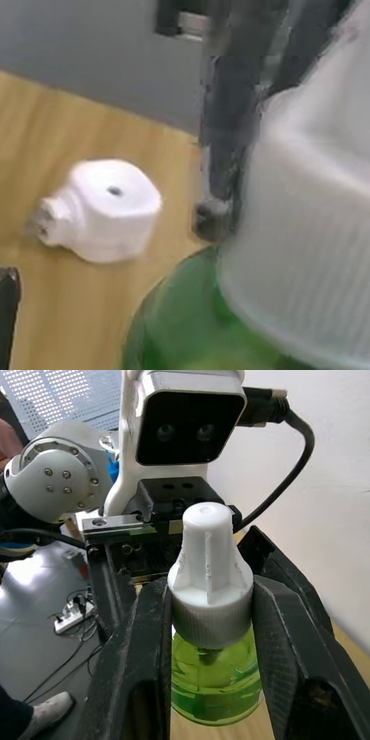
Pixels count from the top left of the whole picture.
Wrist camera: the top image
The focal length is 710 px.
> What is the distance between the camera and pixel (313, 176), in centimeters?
Approximately 6.4 centimeters
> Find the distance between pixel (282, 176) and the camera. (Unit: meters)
Approximately 0.066 meters
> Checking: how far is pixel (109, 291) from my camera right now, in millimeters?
Approximately 416 millimeters
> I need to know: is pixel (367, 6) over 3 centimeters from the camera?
Yes
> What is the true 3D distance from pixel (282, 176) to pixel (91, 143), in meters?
Approximately 0.478 meters
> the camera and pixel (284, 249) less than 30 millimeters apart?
No
